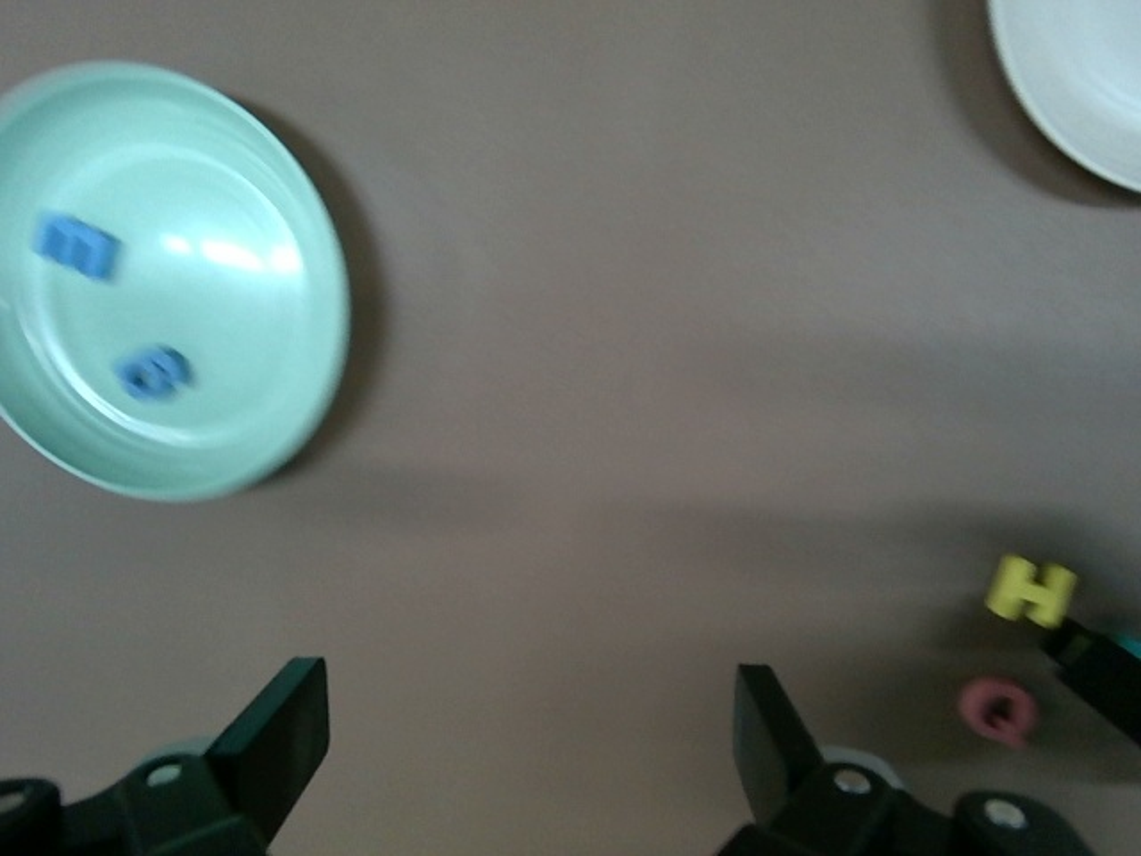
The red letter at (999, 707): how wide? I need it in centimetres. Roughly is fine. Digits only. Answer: 4
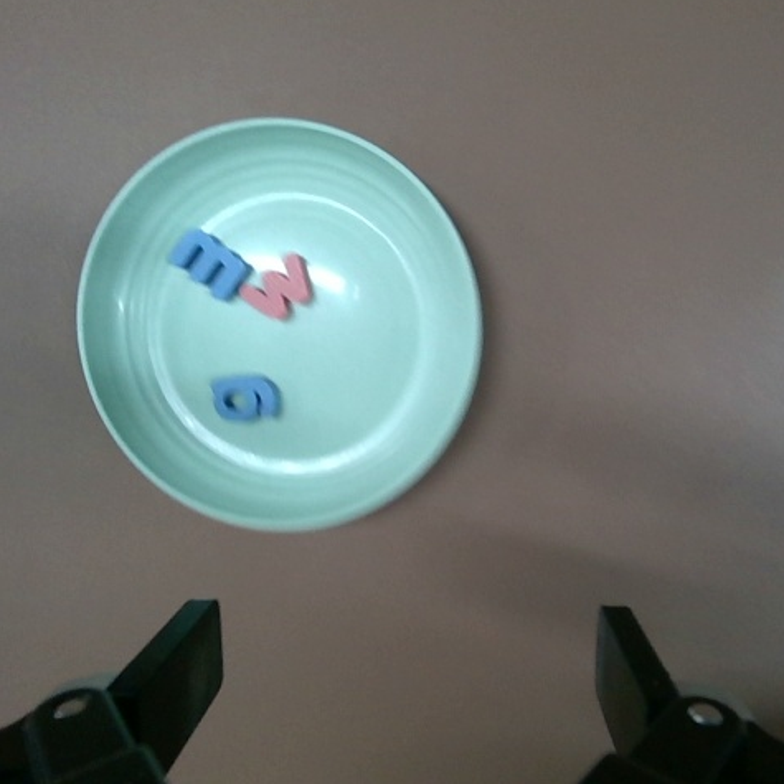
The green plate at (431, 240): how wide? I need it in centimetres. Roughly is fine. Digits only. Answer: 20
